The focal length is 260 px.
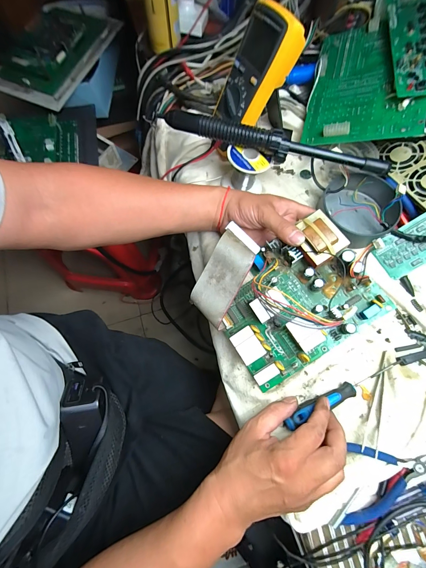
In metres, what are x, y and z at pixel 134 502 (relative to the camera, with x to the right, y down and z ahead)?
(-0.102, 0.282, 0.338)

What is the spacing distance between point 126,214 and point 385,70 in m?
0.43

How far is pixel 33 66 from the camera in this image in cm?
61.1

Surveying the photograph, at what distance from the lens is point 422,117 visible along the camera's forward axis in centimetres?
34.9

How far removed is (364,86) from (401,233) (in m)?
0.23

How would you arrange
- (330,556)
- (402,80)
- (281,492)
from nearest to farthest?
(281,492), (330,556), (402,80)

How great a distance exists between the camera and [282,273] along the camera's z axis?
35.2cm

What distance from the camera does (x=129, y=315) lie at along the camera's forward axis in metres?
1.03

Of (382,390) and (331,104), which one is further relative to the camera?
(331,104)

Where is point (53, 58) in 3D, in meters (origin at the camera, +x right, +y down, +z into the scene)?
(-0.367, -0.518, 0.601)

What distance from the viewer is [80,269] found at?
1.00 m

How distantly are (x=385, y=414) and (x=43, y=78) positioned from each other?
917mm

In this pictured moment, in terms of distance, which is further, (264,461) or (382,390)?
(382,390)

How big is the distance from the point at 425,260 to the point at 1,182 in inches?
19.71

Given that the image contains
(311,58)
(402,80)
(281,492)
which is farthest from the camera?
(311,58)

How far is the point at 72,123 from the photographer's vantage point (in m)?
0.63

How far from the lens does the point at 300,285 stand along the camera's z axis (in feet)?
1.13

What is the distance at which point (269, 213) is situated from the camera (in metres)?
0.33

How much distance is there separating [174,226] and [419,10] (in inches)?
18.67

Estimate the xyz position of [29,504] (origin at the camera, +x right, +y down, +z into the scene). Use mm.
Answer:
(-185, 222, 264)

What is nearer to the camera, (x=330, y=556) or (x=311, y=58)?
(x=330, y=556)

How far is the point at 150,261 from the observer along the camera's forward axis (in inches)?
36.95

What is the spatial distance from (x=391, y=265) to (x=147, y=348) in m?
0.41
